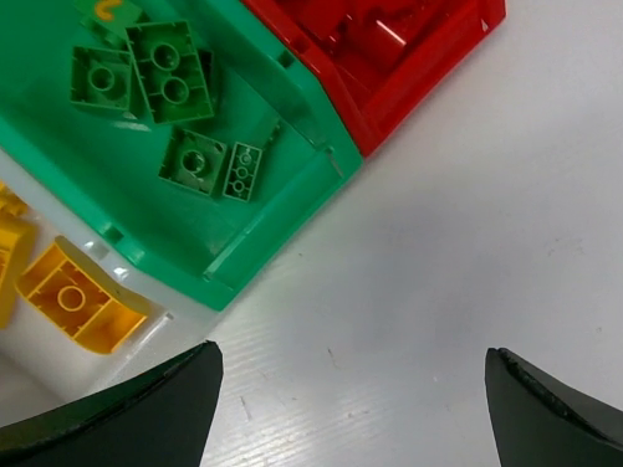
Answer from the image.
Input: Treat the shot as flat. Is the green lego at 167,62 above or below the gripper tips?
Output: above
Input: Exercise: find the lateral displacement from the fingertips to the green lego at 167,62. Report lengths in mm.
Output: left: 100 mm
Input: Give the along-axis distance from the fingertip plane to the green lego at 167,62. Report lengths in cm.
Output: 16.5 cm
